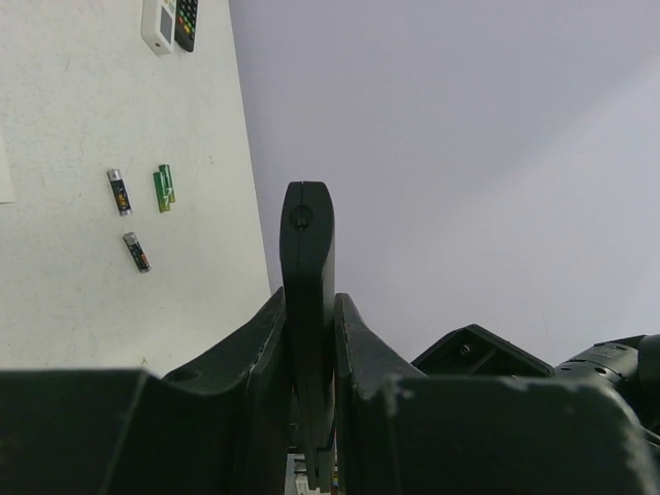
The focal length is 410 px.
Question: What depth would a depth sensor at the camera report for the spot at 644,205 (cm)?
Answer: 73.1 cm

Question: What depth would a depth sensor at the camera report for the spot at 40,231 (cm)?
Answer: 28.9 cm

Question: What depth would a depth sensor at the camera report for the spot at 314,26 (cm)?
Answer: 74.6 cm

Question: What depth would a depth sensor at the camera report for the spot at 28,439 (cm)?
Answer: 3.1 cm

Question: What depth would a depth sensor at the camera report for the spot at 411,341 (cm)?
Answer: 82.1 cm

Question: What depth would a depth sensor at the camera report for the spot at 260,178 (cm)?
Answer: 79.8 cm

